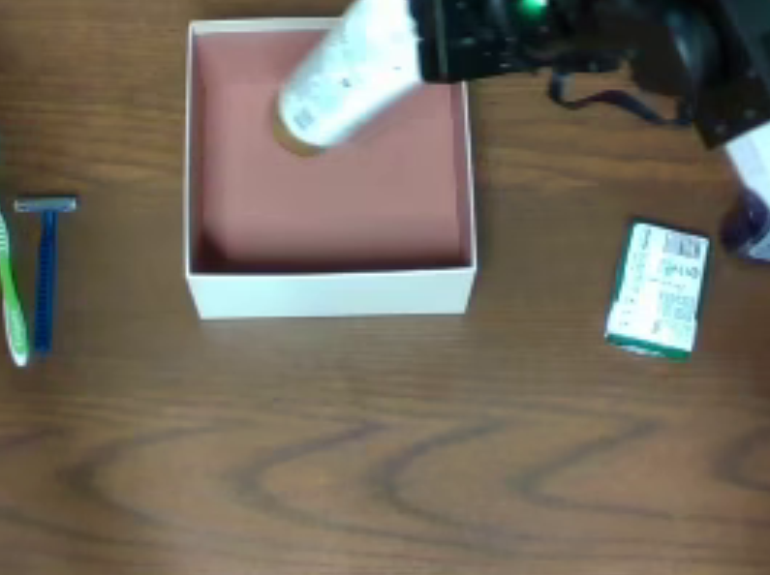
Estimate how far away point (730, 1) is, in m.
0.41
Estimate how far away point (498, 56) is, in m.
0.57
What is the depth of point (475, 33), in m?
0.57
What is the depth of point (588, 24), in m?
0.51
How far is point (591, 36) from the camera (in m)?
0.52
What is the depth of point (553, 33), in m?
0.54
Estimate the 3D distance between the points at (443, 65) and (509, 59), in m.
0.04
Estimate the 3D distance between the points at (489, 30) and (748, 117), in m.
0.17
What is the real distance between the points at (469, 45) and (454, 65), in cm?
1.1
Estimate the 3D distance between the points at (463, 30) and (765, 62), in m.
0.18
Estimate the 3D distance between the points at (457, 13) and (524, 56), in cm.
3.6
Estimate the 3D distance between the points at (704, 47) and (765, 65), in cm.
2.0
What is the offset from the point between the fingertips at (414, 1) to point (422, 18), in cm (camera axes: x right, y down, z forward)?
0.3, 1.2, -1.5
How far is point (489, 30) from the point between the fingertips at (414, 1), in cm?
10.3
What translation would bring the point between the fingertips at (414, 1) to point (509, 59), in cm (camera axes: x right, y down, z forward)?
3.5, 4.3, -8.7
